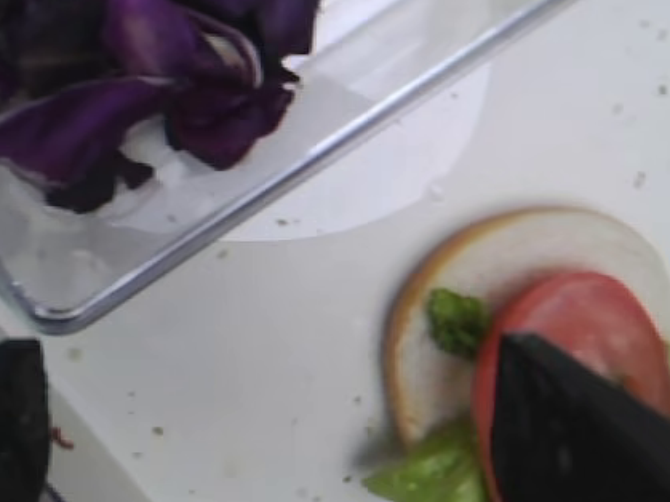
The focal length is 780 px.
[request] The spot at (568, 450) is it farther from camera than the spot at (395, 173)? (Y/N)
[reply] N
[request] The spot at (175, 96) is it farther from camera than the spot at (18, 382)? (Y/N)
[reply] Y
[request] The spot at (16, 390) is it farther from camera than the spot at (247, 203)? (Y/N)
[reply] N
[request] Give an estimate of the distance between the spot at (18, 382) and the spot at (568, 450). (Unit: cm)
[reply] 7.1 cm
